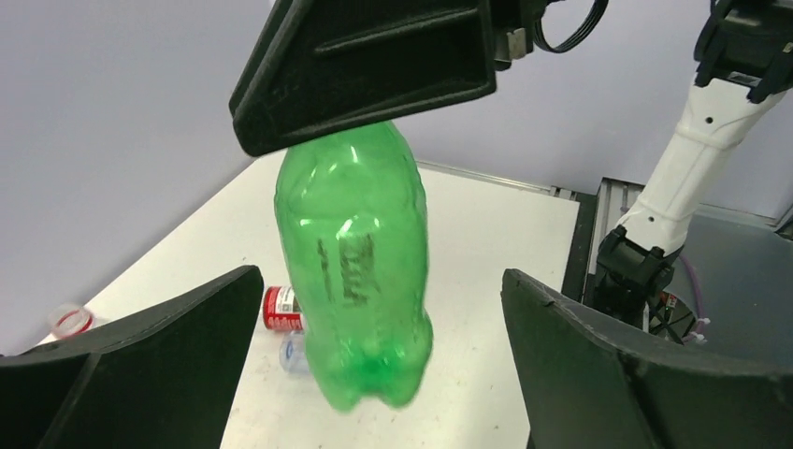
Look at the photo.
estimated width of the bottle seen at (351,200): 0.051 meters
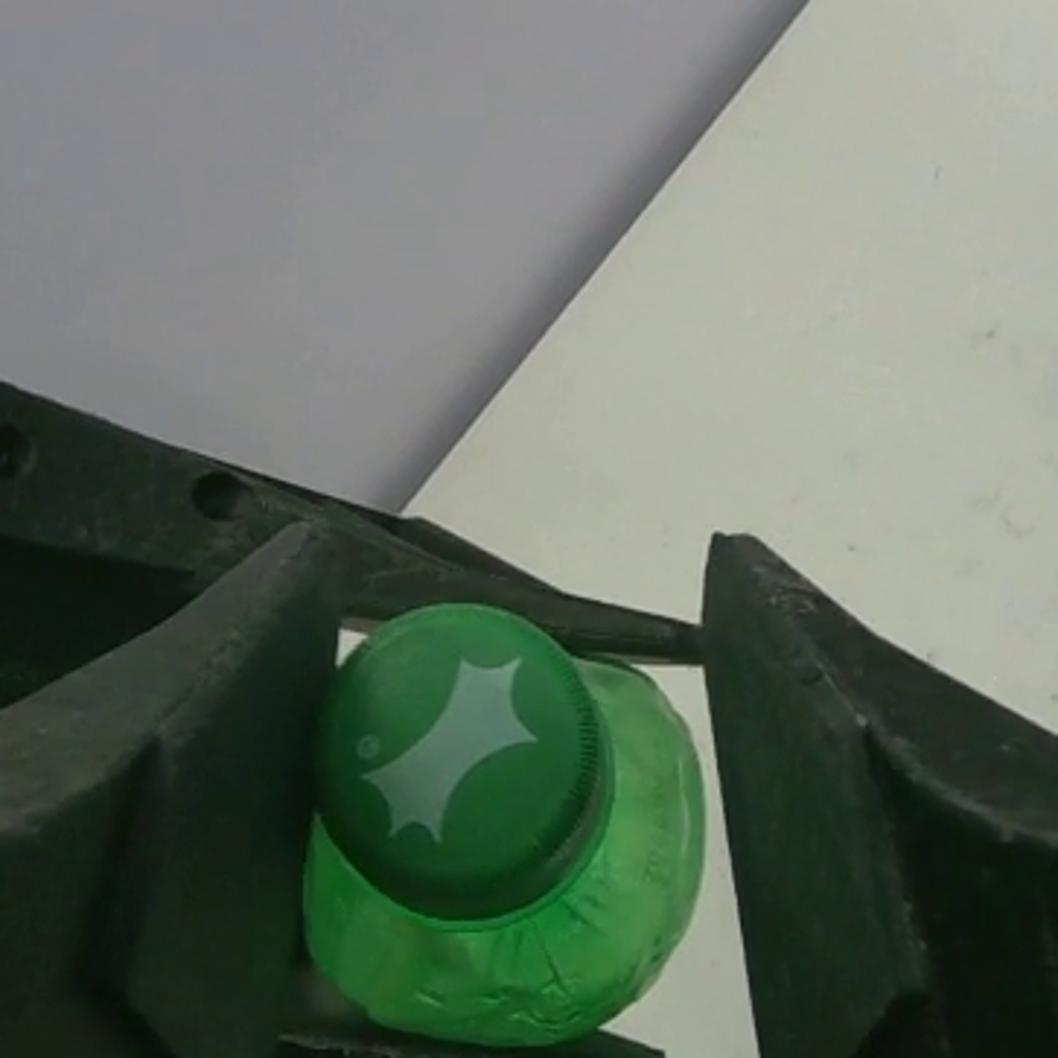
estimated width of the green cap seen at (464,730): 0.029 meters
